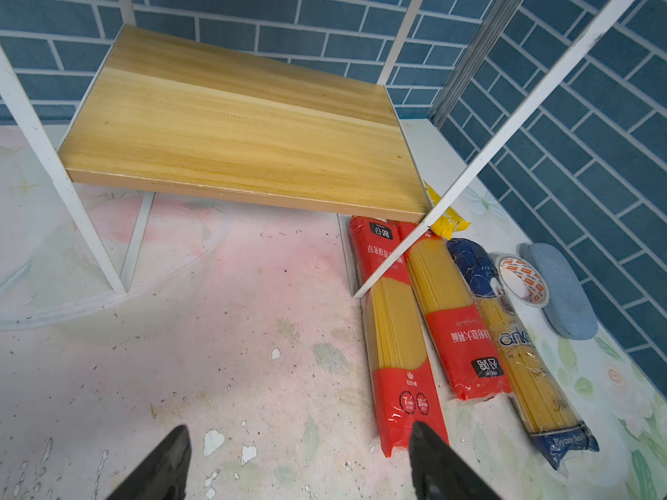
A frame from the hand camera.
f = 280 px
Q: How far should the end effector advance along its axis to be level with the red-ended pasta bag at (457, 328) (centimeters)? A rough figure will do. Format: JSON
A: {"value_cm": 22}
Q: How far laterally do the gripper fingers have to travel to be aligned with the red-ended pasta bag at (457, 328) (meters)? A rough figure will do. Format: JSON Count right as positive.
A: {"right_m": 0.20}
